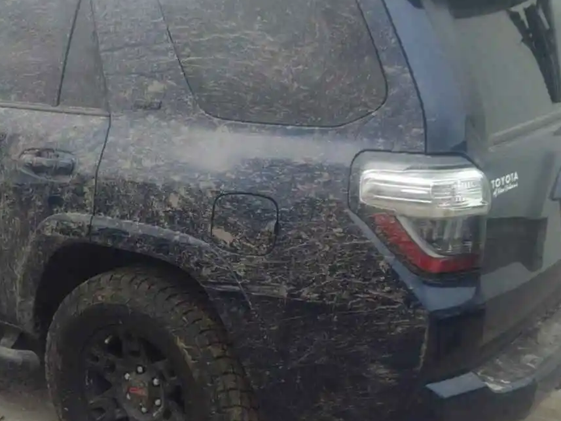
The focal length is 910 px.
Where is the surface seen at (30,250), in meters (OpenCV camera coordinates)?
(-0.89, 0.14, 3.15)

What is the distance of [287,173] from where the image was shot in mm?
2664

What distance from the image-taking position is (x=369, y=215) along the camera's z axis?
2583 mm

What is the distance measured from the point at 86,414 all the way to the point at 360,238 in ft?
4.19

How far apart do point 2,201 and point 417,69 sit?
1.53m

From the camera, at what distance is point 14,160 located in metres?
3.15

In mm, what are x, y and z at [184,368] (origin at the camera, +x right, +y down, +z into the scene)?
(-307, 506, 2875)

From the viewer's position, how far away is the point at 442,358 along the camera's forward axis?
8.56 feet

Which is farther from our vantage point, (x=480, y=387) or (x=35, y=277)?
(x=35, y=277)

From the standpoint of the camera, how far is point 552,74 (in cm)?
331

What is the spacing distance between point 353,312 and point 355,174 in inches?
15.3

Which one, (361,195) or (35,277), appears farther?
(35,277)

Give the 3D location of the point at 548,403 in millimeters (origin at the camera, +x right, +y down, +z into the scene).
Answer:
(1173, 861, 4187)

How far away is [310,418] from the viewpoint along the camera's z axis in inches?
110

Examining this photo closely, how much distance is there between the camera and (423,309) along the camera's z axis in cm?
256

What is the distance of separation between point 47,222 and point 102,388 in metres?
0.63

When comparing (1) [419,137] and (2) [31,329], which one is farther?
(2) [31,329]

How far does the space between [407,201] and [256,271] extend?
1.57 feet

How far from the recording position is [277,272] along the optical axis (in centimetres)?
267

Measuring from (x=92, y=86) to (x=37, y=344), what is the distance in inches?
44.2

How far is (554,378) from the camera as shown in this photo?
2.92 meters
